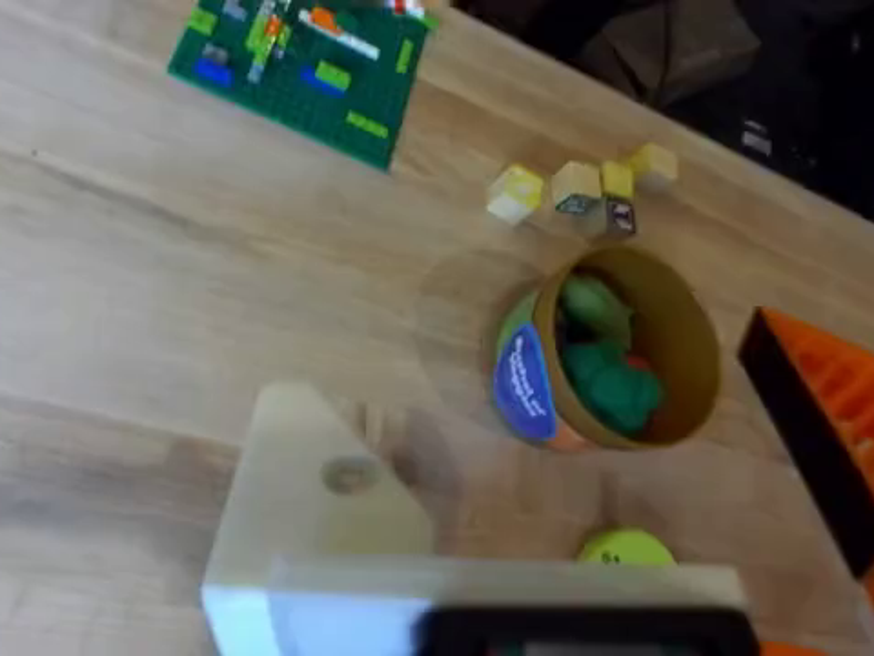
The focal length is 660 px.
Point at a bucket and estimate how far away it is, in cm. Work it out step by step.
Pixel: (550, 420)
Opposite edges: (497, 348), (718, 348)
Size in the image = 718 - 497 = 221 px
Real size ≈ 15.3 cm
Distance from the camera = focal length × real size / size in the image = 660 × 15.3 / 221 = 45.7 cm
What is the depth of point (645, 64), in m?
1.66
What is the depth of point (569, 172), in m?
0.57
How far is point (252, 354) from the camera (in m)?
0.42
